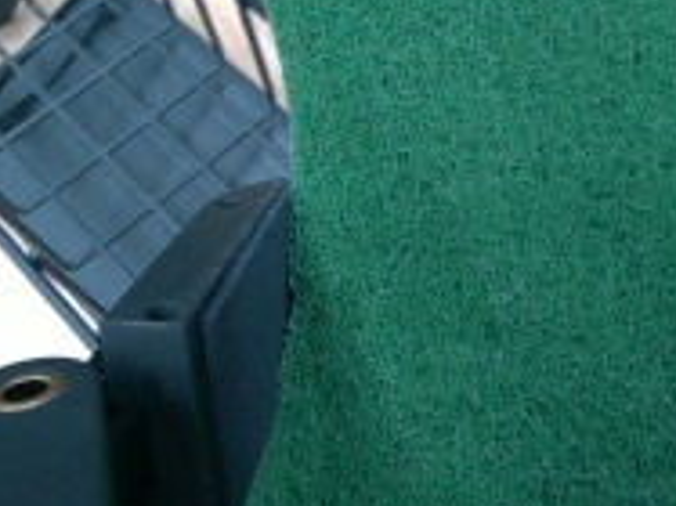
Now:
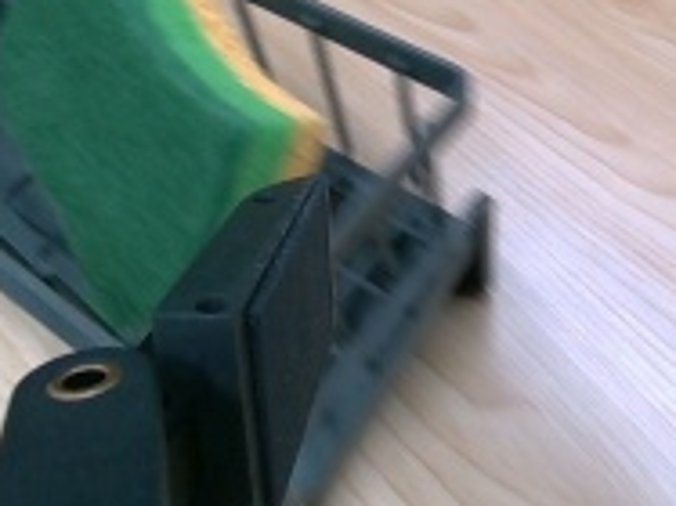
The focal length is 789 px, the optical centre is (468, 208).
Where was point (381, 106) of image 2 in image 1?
hidden
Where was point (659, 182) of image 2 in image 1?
out of view
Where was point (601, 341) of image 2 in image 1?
hidden
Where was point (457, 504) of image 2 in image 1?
out of view
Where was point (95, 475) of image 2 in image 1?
on the gripper
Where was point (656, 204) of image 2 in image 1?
out of view
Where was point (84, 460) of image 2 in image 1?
on the gripper
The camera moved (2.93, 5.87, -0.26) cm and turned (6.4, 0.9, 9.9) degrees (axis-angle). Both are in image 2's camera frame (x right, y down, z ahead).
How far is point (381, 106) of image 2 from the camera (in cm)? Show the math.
Match in image 1: hidden, so can't triangulate
Estimated depth ≈ 30.8 cm
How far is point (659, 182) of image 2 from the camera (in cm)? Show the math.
Match in image 1: out of view, so can't triangulate
Estimated depth ≈ 28.1 cm
